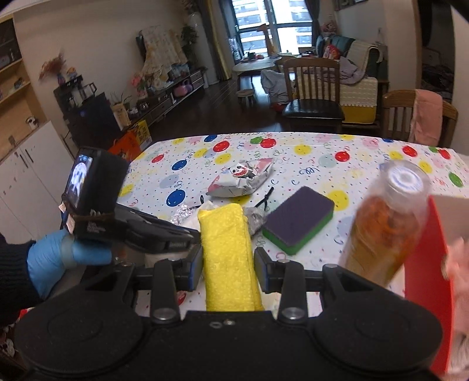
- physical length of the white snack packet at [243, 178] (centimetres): 11
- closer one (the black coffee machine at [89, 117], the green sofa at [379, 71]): green sofa
